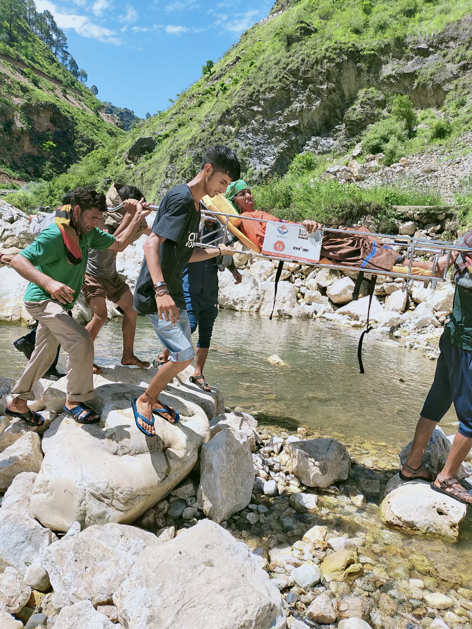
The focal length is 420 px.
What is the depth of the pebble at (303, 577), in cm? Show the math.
Endpoints: (294, 582), (319, 568)
Physical size ≈ 16.4 cm
Size in pixels = √((319 - 294)² + (582 - 568)²) = 29 px
Distance from the camera = focal length × physical size / size in pixels = 420 × 16.4 / 29 = 237.5 cm
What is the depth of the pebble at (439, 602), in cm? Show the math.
Endpoints: (424, 600), (452, 601)
Physical size ≈ 15.9 cm
Size in pixels = √((452 - 424)² + (601 - 600)²) = 28 px
Distance from the camera = focal length × physical size / size in pixels = 420 × 15.9 / 28 = 238.5 cm
